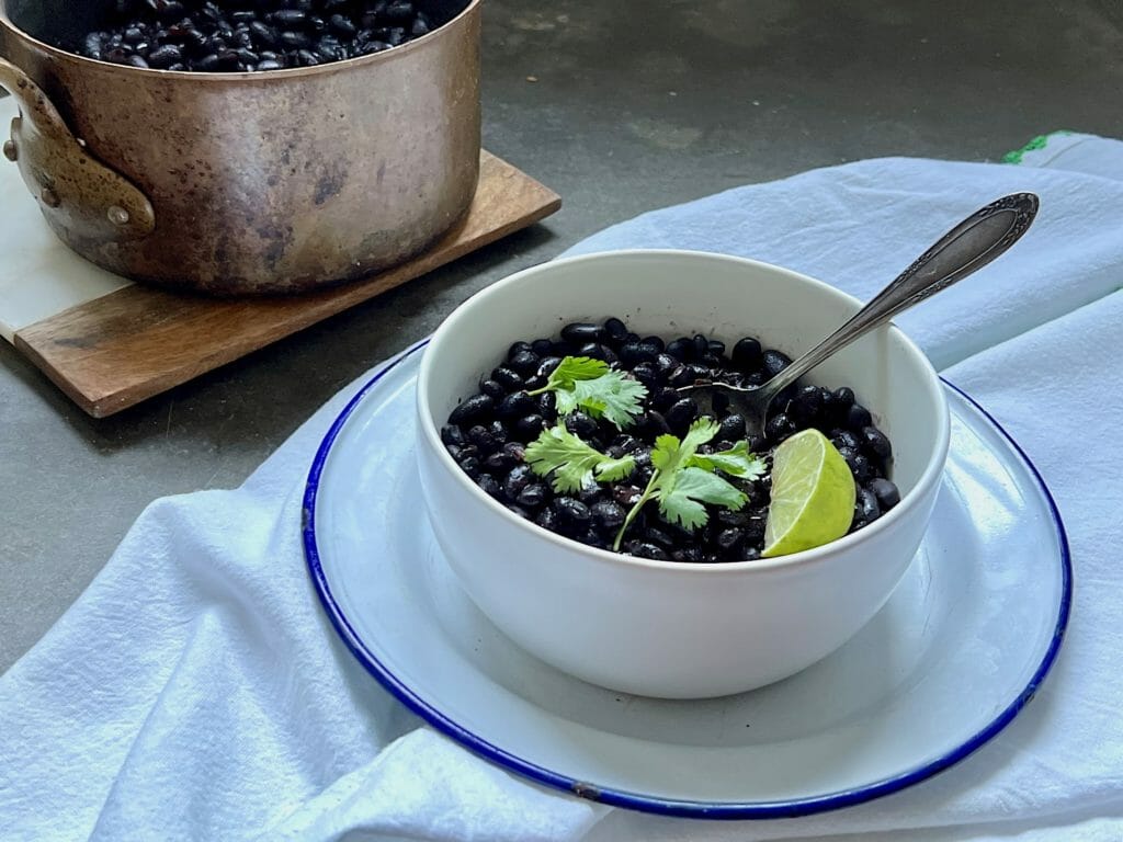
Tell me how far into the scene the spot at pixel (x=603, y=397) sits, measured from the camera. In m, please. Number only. 0.610
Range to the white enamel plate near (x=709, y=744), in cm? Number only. 56.5
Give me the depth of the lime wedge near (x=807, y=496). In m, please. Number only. 0.557
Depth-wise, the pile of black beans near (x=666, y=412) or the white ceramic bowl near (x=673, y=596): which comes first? white ceramic bowl
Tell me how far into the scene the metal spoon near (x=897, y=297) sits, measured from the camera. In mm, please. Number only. 617
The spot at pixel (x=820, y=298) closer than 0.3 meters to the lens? No.
